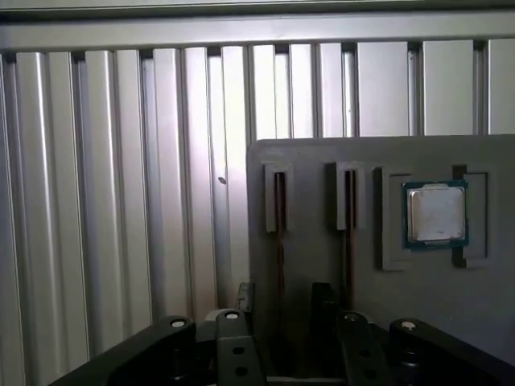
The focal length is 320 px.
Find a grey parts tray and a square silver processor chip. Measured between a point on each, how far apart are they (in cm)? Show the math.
Grey parts tray: pixel (344, 184), depth ≈ 16.2 cm
Square silver processor chip: pixel (437, 212), depth ≈ 17.3 cm
Difference across the image ≈ 5.6 cm
Depth difference = 17.3 - 16.2 = 1.1 cm
Distance = sqrt(difference across the image^2 + depth difference^2) = sqrt(5.6^2 + 1.1^2) = 5.7 cm
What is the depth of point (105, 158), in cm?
18.7
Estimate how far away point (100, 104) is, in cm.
18.5
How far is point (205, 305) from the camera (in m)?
0.191
